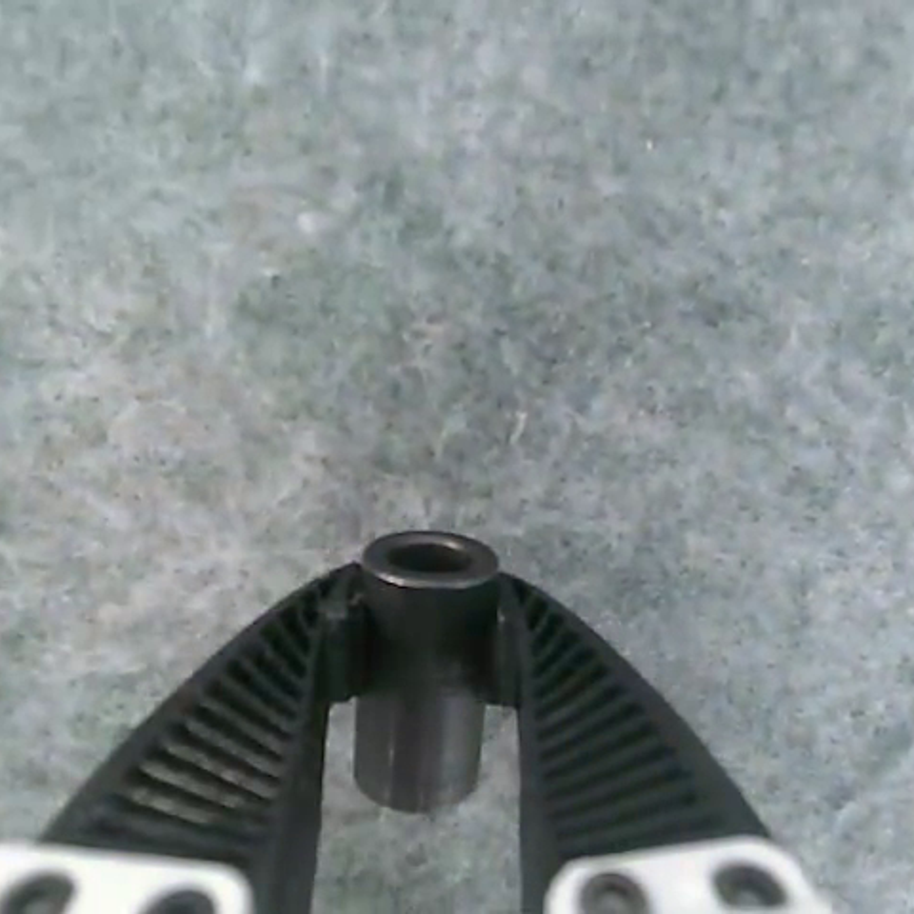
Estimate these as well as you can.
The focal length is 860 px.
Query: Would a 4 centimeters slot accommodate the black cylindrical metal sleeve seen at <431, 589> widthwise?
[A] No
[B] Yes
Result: B
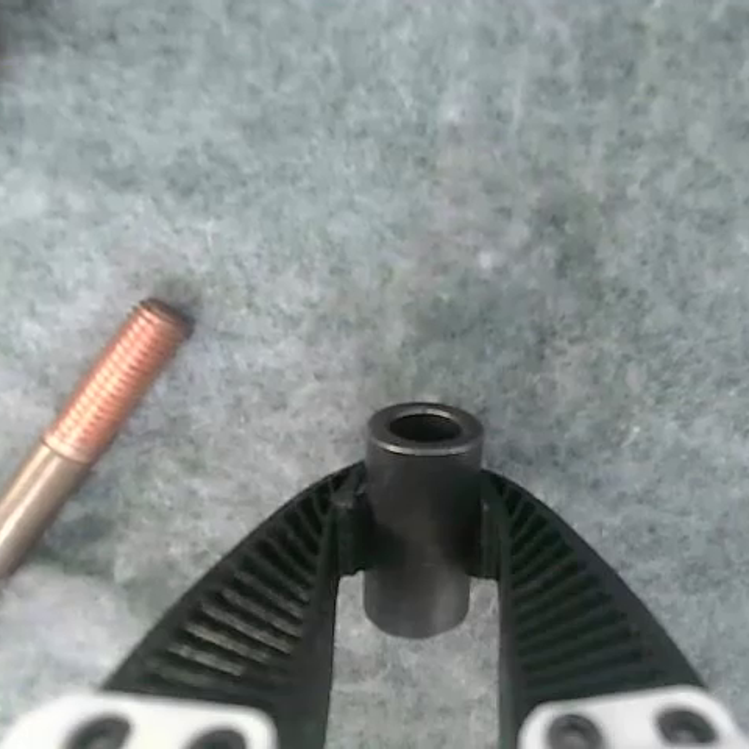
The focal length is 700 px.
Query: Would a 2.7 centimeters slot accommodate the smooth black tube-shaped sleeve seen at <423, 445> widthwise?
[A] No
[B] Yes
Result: B
